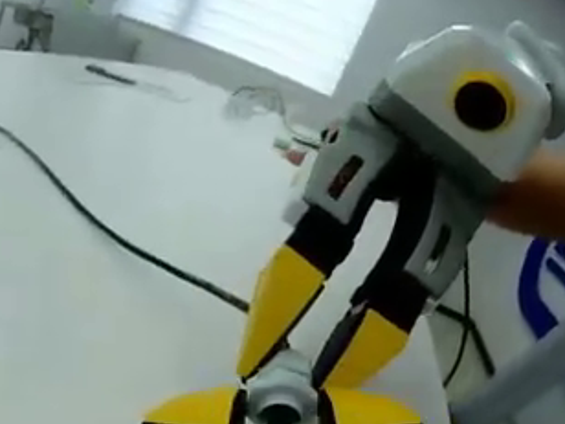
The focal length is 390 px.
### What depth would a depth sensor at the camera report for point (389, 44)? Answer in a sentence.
I'd estimate 2218 millimetres.

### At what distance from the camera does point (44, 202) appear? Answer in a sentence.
The depth is 338 millimetres.

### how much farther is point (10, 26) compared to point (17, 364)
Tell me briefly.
About 2218 millimetres further away.

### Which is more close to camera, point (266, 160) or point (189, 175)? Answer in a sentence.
That's point (189, 175).

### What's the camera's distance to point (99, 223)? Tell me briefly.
Around 348 millimetres.

